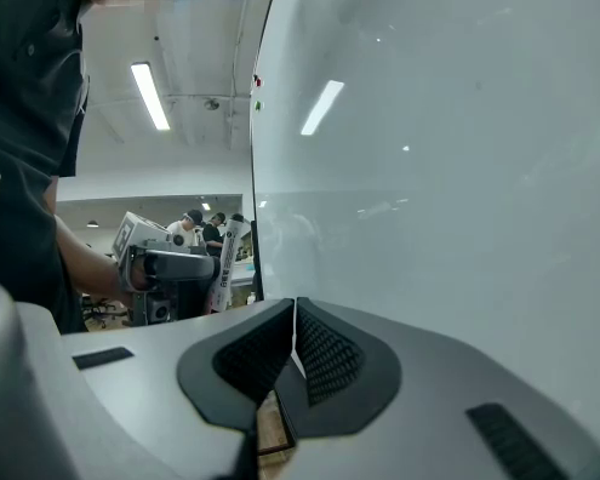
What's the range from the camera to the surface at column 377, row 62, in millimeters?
The depth is 73 millimeters.
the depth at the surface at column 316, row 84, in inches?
Roughly 5.6 inches from the viewpoint.
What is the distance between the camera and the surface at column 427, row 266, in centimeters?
Its depth is about 7.8 centimeters.
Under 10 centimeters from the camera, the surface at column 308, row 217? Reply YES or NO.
NO
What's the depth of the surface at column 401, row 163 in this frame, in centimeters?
That's 8.0 centimeters.
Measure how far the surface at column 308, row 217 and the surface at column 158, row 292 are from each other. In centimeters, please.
20.6 centimeters
